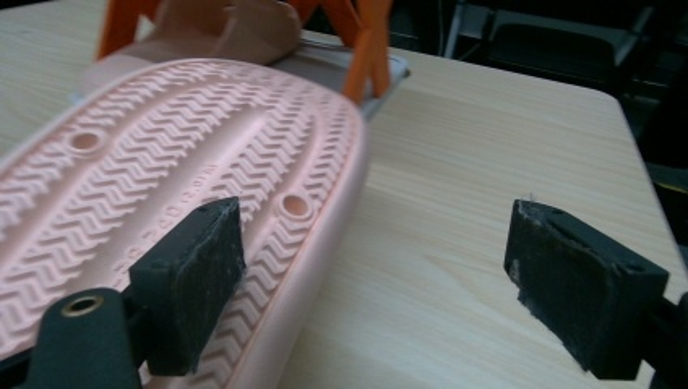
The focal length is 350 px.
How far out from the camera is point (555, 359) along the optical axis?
16.3cm

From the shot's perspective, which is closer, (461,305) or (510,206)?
(461,305)

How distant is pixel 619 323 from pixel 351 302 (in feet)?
0.420

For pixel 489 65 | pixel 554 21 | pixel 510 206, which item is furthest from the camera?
pixel 554 21

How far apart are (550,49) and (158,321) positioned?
1.437 m

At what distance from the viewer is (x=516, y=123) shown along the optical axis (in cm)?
33.7

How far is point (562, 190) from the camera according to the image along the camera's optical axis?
261 millimetres

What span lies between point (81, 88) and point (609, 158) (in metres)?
0.431

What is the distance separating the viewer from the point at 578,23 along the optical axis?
161.2 cm

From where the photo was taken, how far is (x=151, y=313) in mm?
63

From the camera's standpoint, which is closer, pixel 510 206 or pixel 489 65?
pixel 510 206

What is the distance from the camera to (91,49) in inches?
16.26

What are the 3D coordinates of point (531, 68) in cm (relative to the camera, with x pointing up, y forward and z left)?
(38.8, 108.4, -58.2)

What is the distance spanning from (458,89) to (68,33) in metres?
0.492

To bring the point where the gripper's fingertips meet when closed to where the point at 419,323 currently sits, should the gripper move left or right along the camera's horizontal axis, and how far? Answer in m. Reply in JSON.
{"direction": "right", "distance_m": 0.028}

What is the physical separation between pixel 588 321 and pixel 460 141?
251mm

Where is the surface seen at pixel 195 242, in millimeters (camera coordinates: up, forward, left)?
(-10, 71, 30)

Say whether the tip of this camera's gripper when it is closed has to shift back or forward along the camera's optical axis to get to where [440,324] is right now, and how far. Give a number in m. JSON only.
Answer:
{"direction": "forward", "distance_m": 0.060}

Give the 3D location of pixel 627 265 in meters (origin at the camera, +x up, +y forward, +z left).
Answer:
(-0.013, 0.064, -0.052)

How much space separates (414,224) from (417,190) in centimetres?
3.4

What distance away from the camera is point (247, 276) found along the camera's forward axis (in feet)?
0.325

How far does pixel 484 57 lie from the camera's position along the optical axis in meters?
1.174

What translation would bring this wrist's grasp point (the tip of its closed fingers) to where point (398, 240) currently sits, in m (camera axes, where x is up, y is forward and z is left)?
(-0.022, 0.101, -0.024)

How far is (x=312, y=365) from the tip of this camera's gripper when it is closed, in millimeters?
84

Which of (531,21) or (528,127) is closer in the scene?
(528,127)

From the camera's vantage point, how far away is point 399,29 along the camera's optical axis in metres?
2.248

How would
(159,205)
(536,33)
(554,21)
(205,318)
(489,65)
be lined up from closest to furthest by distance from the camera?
(205,318), (159,205), (489,65), (536,33), (554,21)
